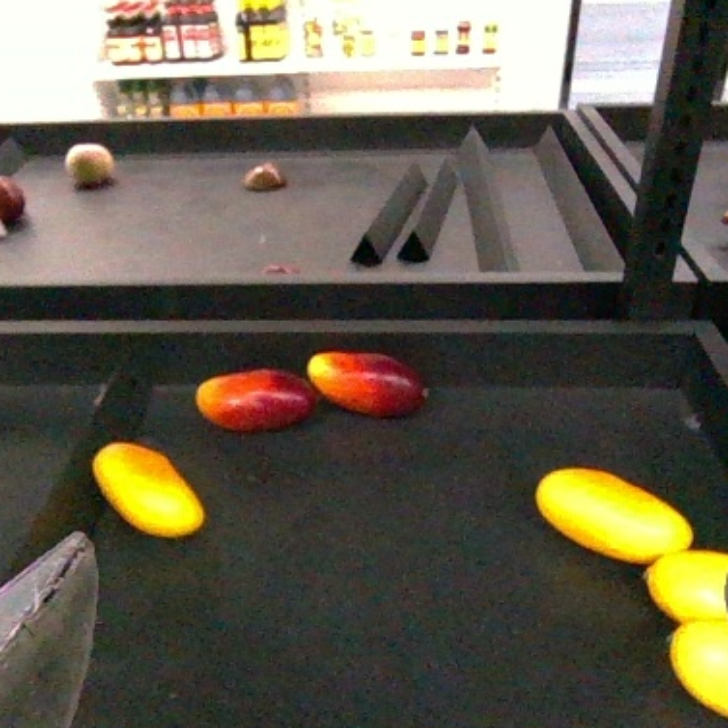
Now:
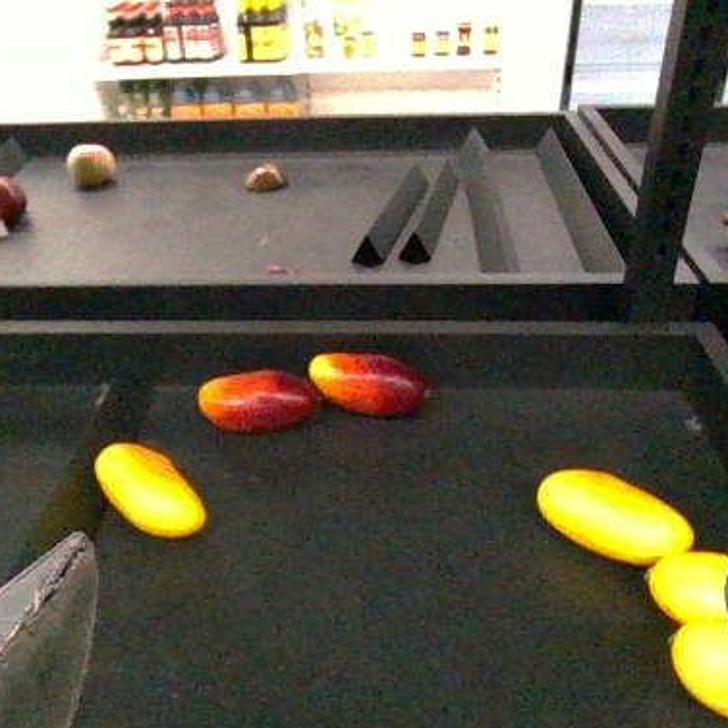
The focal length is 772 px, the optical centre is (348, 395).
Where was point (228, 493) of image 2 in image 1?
[227, 492]
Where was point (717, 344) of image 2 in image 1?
[716, 343]
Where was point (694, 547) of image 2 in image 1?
[693, 546]
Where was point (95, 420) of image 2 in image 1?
[94, 419]
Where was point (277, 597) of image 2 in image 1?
[275, 597]
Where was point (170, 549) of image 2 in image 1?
[168, 548]
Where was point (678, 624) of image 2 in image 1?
[677, 623]
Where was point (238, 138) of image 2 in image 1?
[237, 137]
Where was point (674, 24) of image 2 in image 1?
[673, 21]
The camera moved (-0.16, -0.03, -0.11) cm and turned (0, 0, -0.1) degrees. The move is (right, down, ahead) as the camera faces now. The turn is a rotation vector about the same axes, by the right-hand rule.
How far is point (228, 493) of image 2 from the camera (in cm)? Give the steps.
Same point in image 1: (227, 492)
Lens distortion: small
Without the rotation = (227, 492) rotated by (0, 0, 0.1) degrees = (227, 492)
Parallax in x = 227 - 228 = -1 px, too small to triangulate
Depth by eye ≈ 71.1 cm
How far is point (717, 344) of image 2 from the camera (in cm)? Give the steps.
Same point in image 1: (716, 343)
Lens distortion: small
Without the rotation = (716, 343) rotated by (0, 0, 0.1) degrees = (716, 344)
Parallax in x = 716 - 717 = -1 px, too small to triangulate
Depth by eye ≈ 78.9 cm
